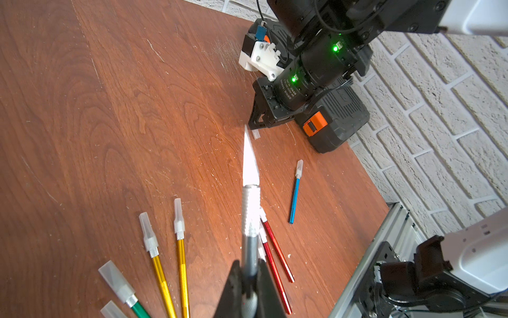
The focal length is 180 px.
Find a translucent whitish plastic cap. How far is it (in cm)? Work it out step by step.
Location: (113, 277)
Edge pixels: (104, 264), (129, 298)
Size in pixels = √((129 - 104)² + (298 - 264)²) = 42 px
Real size ≈ 4.0 cm
Depth = focal length · real size / size in pixels = 180 · 4.0 / 42 = 17.1 cm
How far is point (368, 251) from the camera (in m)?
0.41
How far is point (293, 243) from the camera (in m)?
0.31
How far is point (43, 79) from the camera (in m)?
0.23
